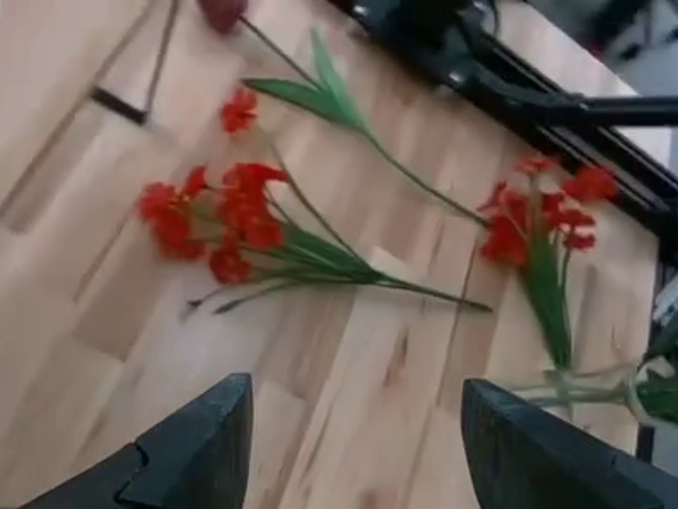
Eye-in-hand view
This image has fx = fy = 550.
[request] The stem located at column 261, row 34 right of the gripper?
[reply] No.
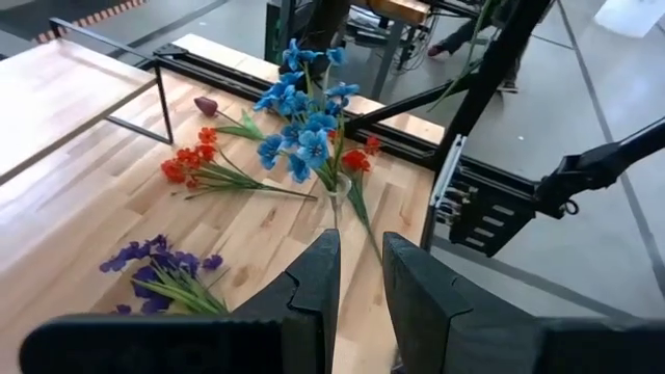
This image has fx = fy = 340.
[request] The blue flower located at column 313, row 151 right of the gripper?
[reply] No.
